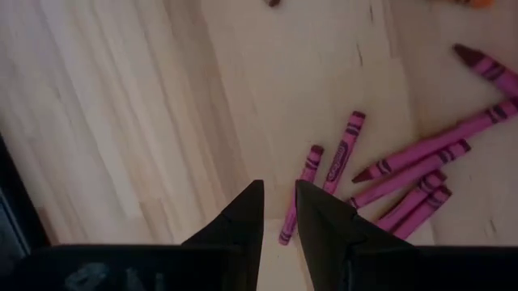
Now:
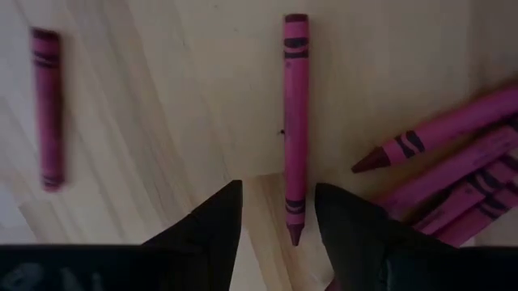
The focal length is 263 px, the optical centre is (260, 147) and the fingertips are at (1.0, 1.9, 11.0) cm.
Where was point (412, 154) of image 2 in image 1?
[384, 173]
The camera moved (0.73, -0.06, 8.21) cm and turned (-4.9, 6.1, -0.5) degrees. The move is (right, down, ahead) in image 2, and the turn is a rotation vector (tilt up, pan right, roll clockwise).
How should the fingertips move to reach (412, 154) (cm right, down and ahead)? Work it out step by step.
Match in image 1: (384, 173)
Lens distortion: small
Without the rotation = (384, 173) rotated by (4.9, -6.1, 0.5) degrees = (351, 151)
Parallax in x = 351 - 412 = -61 px
Pixels from centre = 351 - 260 = 91 px
Depth = (focal length * move right - pixels from centre * move ahead) / parallax = (263 * 0.73 - 91 * 8.21) / (-61) = (191.99 - 747.11) / (-61) = -555.12 / (-61) = 9.1 cm
Right of the camera = (x - centre x) * depth / focal length = (412 - 260) * 9.1 / 263 = 5.3 cm
Down from the camera = (y - centre y) * depth / focal length = (154 - 147) * 9.1 / 263 = 0.2 cm
Offset = (right, down, depth) - fingertips = (5.3, 0.2, 9.1) - (1.0, 1.9, 11.0) = (4.3, -1.7, -1.9) cm
Is that point where the fingertips would close? no
